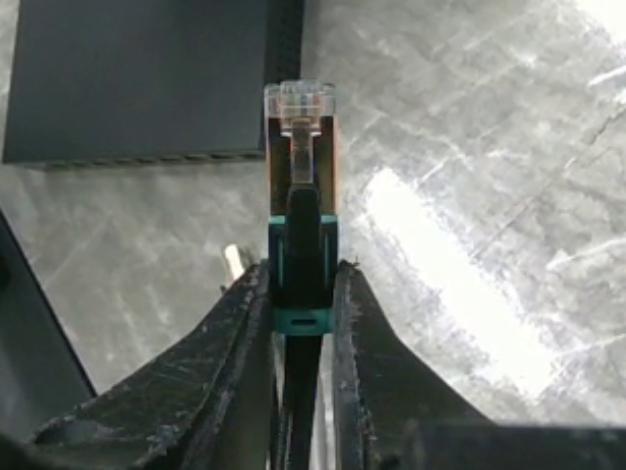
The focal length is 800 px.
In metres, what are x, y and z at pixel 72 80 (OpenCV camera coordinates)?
(-0.113, -0.072, 0.373)

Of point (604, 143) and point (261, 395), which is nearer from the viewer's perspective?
point (261, 395)

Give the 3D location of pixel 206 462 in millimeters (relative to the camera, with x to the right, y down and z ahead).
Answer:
(-10, 20, 74)

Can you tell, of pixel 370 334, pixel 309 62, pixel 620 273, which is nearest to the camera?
pixel 370 334

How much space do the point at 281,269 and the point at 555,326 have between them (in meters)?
0.155

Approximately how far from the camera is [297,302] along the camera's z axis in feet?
0.461

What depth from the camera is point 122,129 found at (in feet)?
1.152

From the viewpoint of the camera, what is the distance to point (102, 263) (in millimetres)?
386

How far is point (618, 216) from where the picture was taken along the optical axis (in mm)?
258

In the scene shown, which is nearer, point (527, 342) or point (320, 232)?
point (320, 232)

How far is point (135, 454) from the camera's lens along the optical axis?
0.066 m

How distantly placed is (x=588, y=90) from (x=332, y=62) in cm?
10.5

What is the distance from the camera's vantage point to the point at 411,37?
305mm

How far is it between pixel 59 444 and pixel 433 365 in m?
0.228

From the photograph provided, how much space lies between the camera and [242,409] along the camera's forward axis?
3.81 inches

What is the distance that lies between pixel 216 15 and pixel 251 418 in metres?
0.251

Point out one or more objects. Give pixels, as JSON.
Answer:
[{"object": "clear-tipped network plug", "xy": [299, 141]}]

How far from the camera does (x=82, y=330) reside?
1.275 ft
